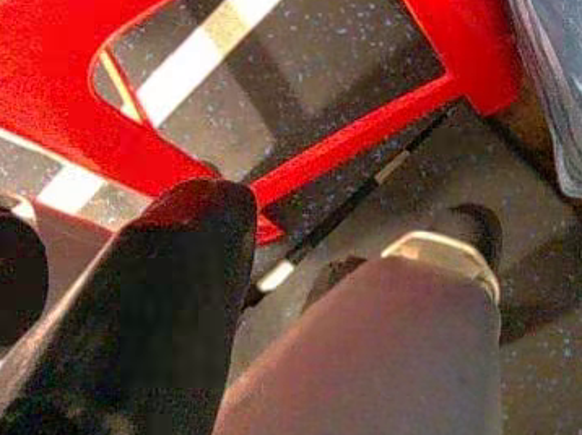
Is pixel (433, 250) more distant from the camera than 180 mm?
Yes.
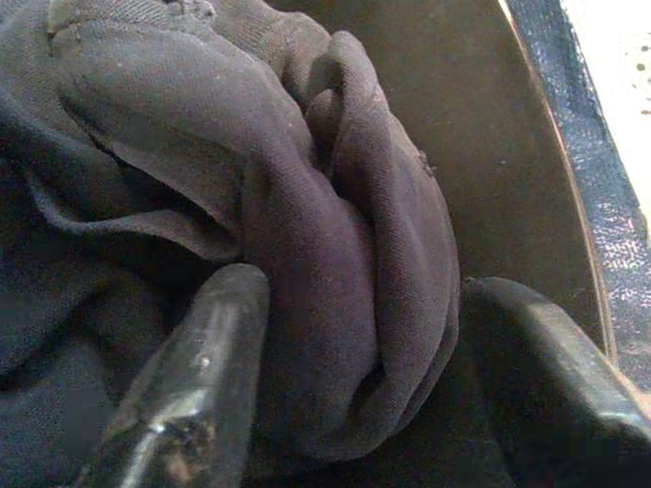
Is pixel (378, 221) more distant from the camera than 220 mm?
No.
